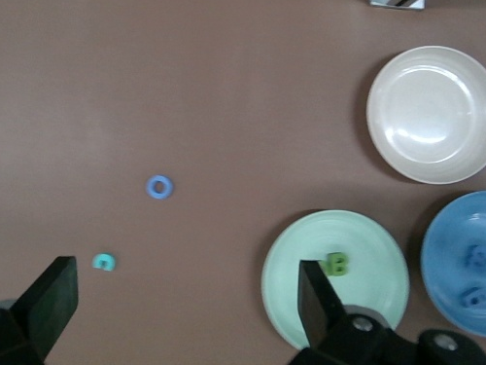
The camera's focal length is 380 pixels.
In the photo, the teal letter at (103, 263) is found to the left of the gripper.
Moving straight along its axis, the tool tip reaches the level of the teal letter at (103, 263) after 34 cm.
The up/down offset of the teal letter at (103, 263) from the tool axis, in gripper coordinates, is 15 cm down.
